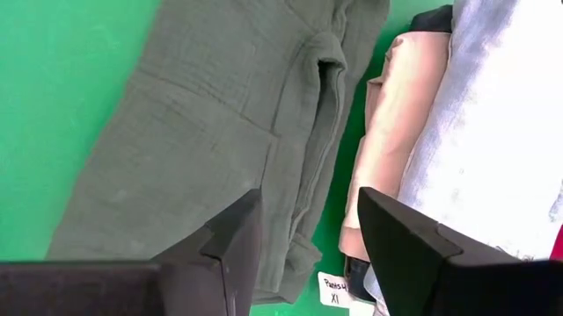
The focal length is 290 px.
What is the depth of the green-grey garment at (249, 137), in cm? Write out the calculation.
Real span ≈ 19.9 cm
Edge pixels: (121, 102), (334, 160)
Span in pixels = √((334 − 121)² + (160 − 102)²) = 221 px
Depth = focal length × real span / span in pixels = 290 × 19.9 / 221 = 26.1 cm
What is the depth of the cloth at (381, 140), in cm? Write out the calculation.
Real span ≈ 24.1 cm
Edge pixels: (341, 249), (423, 31)
Span in pixels = √((423 − 341)² + (249 − 31)²) = 233 px
Depth = focal length × real span / span in pixels = 290 × 24.1 / 233 = 30.0 cm
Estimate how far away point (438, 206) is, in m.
0.250
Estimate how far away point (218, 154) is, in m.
0.259
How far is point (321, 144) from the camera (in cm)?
28.5
